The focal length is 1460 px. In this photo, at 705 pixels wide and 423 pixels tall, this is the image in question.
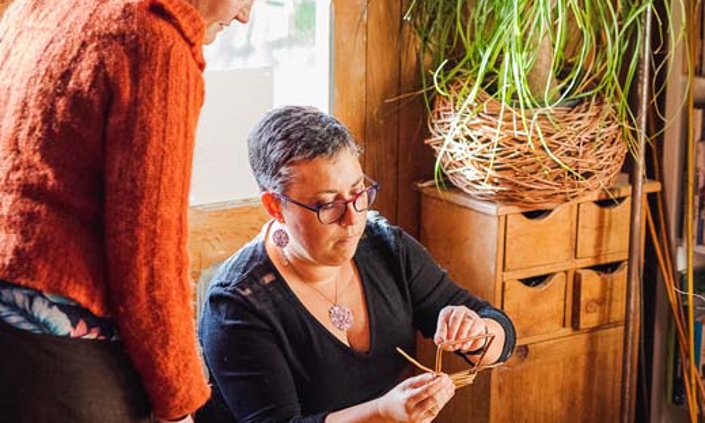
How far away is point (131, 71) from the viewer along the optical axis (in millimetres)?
1856

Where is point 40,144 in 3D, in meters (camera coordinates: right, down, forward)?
(-0.39, -0.08, 1.88)

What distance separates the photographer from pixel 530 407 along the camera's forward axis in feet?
10.5

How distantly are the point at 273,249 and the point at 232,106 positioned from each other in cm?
54

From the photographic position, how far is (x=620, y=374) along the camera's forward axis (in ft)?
11.0

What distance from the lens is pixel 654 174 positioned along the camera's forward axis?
11.3 feet

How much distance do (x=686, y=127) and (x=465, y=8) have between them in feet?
2.00

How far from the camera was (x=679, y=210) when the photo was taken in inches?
133

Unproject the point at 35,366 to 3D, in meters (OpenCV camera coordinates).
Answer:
(-0.41, 0.20, 1.91)

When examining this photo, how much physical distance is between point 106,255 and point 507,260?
4.43ft

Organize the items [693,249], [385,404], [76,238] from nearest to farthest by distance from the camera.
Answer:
[76,238] < [385,404] < [693,249]

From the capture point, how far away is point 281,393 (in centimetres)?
245

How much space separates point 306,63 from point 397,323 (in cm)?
71

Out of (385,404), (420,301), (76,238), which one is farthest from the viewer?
(420,301)

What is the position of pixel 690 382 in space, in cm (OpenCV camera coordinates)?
(81, 41, 342)

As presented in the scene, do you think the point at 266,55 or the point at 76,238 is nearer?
the point at 76,238

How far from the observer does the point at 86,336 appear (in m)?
1.94

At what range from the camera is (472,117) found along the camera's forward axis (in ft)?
9.86

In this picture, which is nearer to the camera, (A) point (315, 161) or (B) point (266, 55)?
(A) point (315, 161)

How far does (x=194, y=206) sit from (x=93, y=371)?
43.7 inches

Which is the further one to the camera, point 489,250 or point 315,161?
point 489,250

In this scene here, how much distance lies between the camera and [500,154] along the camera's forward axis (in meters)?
2.98

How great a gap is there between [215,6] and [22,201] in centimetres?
38
